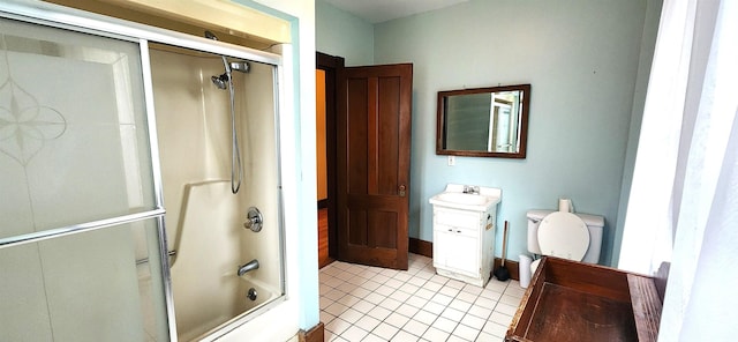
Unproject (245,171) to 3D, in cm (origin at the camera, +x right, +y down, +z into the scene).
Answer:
(-79, 0, 192)

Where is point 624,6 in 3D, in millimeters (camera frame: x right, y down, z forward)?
(1821, -1172, 2133)

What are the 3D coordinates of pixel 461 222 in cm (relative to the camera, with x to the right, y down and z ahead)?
(81, 45, 261)

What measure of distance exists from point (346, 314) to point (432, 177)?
160cm

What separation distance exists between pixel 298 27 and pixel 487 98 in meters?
1.88

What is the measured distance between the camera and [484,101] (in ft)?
9.08

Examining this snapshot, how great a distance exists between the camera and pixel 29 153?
100 cm

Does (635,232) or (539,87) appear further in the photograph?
(539,87)

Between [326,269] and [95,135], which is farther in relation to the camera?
[326,269]

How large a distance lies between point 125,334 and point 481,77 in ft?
9.83

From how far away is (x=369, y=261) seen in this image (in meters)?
3.11

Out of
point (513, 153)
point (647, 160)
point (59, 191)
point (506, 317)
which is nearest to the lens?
point (59, 191)

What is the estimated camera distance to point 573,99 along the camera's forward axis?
239 centimetres

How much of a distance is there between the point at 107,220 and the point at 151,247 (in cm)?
20

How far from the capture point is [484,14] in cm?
270

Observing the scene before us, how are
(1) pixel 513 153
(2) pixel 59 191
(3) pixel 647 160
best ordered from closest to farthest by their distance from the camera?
(2) pixel 59 191 < (3) pixel 647 160 < (1) pixel 513 153

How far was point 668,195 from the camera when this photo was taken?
1187 mm

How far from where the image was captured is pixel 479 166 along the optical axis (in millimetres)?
2883

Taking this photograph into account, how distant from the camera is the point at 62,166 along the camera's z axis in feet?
3.46

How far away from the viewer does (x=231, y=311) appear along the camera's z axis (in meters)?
1.92

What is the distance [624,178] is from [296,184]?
7.32 feet

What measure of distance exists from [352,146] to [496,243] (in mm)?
1698
